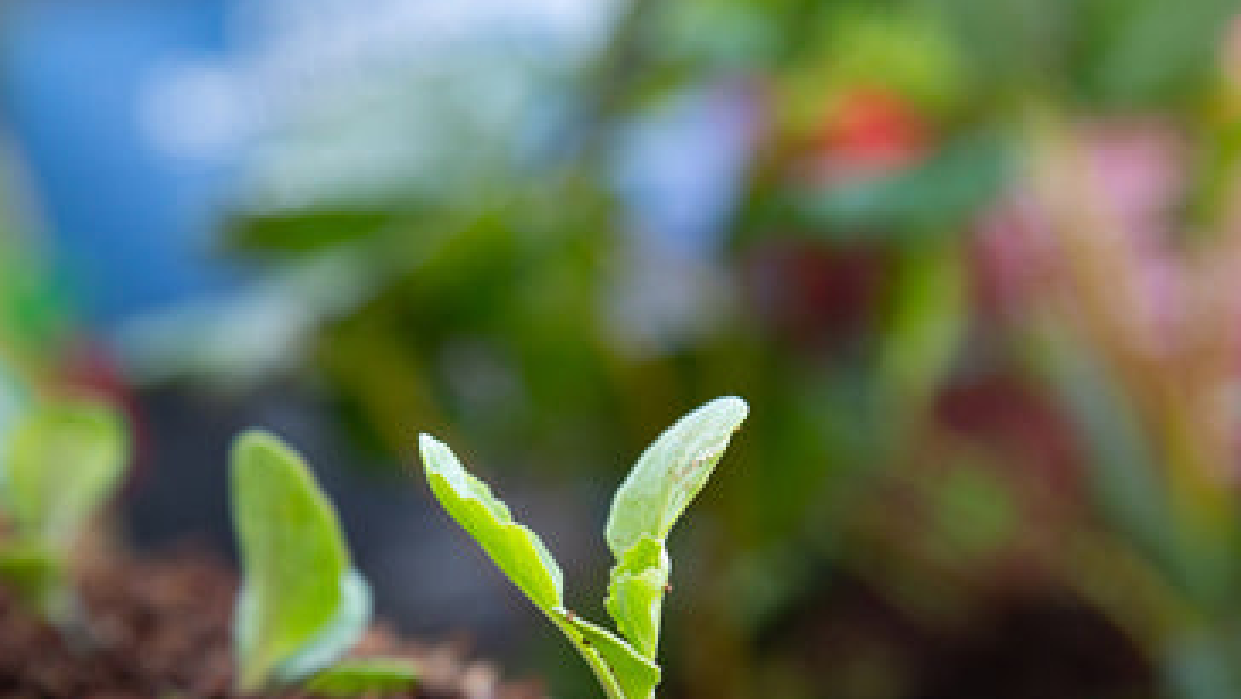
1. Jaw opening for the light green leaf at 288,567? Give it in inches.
0.4 inches
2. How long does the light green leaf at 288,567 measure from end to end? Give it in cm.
2.3 centimetres
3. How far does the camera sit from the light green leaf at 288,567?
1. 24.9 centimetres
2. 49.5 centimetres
1
